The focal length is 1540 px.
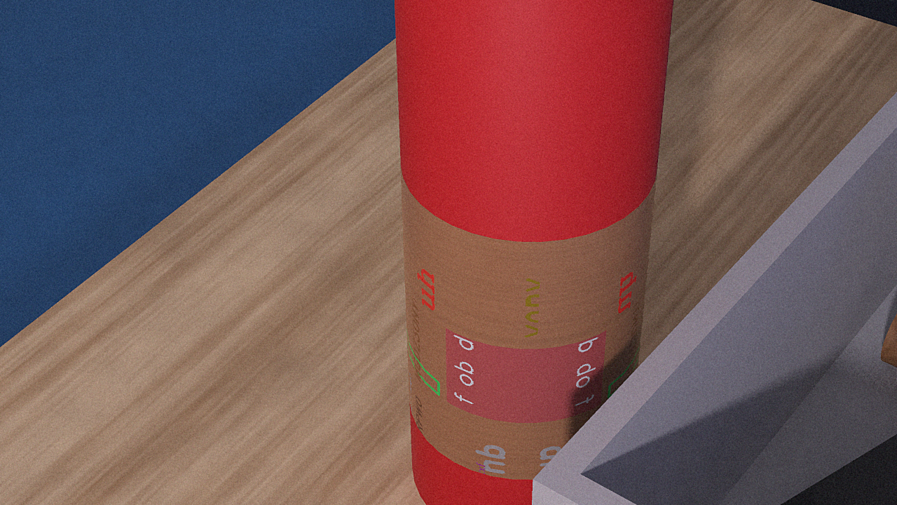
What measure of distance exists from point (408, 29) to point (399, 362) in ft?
0.768

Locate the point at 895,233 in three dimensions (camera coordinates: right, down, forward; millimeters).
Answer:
(194, -8, 667)

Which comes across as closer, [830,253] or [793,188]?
[830,253]

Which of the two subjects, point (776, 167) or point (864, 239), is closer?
point (864, 239)

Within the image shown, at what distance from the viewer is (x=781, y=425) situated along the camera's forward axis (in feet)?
2.096

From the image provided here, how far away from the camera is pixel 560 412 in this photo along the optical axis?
1.804 feet

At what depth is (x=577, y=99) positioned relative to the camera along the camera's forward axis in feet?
1.516

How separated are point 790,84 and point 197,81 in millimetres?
1299

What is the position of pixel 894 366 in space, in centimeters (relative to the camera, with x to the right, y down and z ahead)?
(19.1, 4.9, 66.0)

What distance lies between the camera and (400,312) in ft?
2.296

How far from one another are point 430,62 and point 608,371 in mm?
143

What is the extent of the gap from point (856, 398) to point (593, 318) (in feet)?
0.593

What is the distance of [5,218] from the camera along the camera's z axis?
1.808 metres

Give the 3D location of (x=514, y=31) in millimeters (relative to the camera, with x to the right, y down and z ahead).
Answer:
(19, -64, 446)

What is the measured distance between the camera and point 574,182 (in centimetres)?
48.3

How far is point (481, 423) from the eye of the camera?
556 mm

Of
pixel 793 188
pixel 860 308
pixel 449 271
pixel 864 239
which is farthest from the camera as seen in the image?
pixel 793 188

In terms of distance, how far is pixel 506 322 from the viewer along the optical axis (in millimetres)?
520

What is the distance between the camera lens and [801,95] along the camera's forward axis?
2.713ft

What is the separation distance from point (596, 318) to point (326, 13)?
1.671 metres

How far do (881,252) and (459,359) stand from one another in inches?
8.70

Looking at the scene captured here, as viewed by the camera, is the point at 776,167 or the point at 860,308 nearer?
the point at 860,308

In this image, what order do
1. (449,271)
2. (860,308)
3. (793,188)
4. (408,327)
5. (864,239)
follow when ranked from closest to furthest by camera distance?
(449,271)
(408,327)
(864,239)
(860,308)
(793,188)
